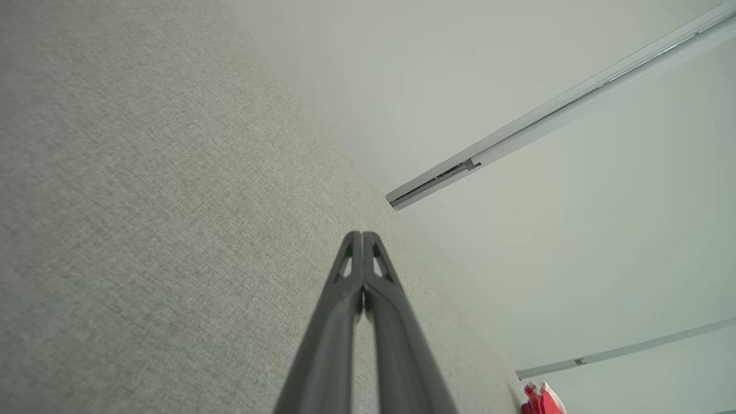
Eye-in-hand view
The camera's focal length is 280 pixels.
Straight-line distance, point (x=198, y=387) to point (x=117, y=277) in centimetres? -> 6.2 centimeters.
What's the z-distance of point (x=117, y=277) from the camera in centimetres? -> 12.1 centimeters.
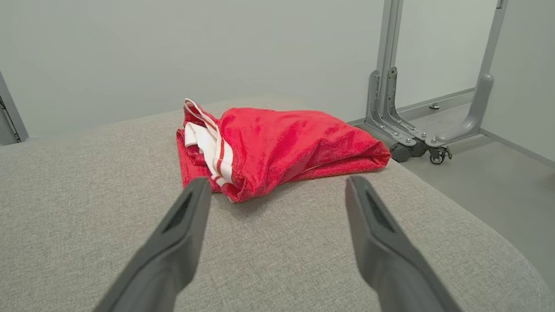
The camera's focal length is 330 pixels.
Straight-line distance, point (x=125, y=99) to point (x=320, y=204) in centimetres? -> 66.0 centimeters.
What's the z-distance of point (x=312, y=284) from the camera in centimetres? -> 23.8 centimeters.
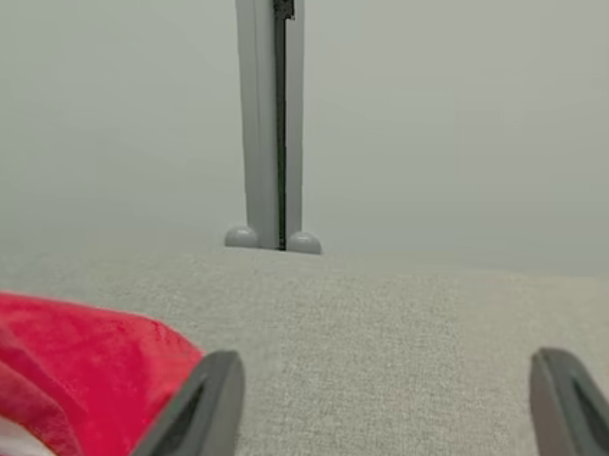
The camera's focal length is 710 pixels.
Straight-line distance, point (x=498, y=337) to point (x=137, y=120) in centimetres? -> 56.4 centimeters.
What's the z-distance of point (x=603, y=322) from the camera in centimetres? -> 39.7 centimeters.
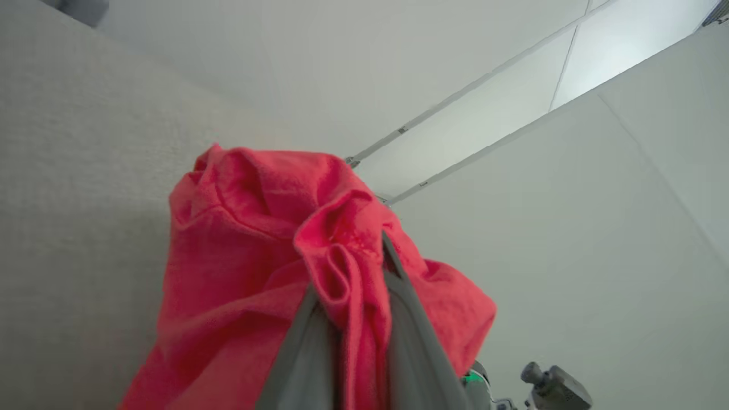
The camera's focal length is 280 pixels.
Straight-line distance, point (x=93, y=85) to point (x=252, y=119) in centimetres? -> 22.3 centimeters.
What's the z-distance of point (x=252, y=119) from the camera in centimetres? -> 43.5 centimeters.
